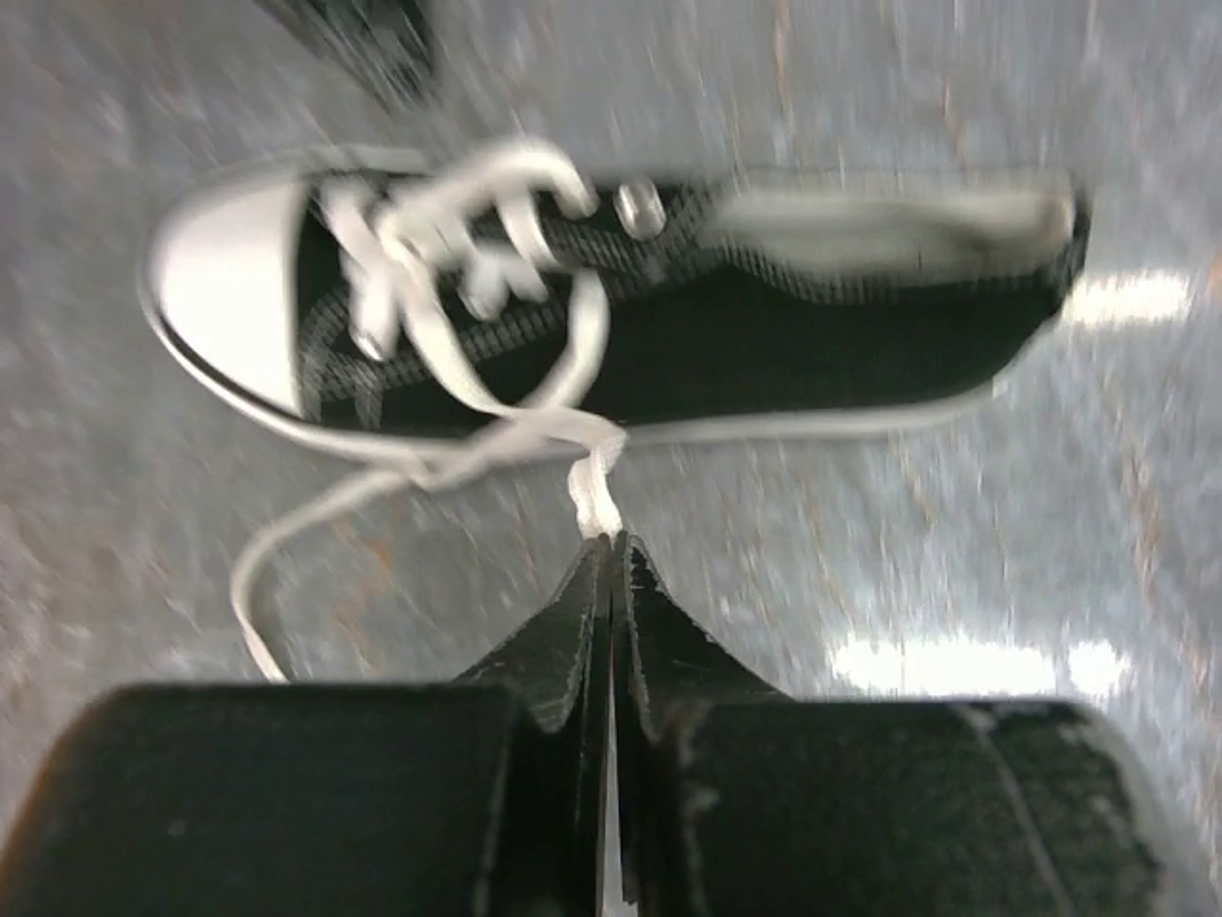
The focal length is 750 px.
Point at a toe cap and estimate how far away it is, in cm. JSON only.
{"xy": [222, 258], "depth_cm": 21.1}
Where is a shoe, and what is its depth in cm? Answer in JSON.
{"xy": [371, 300], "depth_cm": 19.9}
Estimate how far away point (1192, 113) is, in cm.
21.9
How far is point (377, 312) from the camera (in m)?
0.200
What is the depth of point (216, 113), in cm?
26.2
